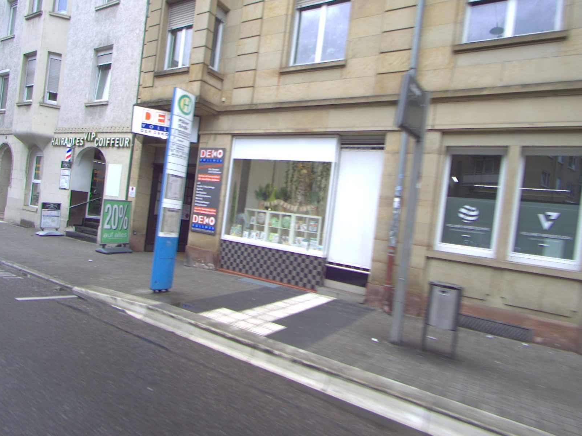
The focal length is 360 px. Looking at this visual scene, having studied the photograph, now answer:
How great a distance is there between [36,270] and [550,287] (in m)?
9.52

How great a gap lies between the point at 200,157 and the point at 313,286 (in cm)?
453

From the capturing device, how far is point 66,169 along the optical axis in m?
13.0

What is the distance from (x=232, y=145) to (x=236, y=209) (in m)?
1.57

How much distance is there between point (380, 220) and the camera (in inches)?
279

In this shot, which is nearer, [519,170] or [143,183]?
[519,170]

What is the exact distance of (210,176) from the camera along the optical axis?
943cm

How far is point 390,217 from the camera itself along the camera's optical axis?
6968 millimetres

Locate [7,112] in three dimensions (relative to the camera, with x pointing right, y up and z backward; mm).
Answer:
(-12476, 4469, -15861)

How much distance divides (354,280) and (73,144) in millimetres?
11146

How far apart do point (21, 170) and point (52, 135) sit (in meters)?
2.74

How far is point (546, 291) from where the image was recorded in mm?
5675

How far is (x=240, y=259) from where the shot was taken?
8.87 meters

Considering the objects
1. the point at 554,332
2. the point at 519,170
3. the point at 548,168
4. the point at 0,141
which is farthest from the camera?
the point at 0,141

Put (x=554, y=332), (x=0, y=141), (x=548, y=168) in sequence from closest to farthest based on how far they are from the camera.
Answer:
(x=554, y=332) < (x=548, y=168) < (x=0, y=141)

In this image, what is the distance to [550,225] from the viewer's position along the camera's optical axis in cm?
594

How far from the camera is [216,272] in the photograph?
29.6ft

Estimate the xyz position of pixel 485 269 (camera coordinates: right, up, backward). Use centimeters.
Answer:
(331, -85, -611)

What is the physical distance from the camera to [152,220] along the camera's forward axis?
1155cm

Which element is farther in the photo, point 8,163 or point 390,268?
point 8,163

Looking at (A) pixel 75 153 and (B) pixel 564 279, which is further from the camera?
(A) pixel 75 153

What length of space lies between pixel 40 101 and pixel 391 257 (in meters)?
14.0

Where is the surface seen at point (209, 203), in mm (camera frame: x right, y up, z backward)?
(-2140, 370, -9374)
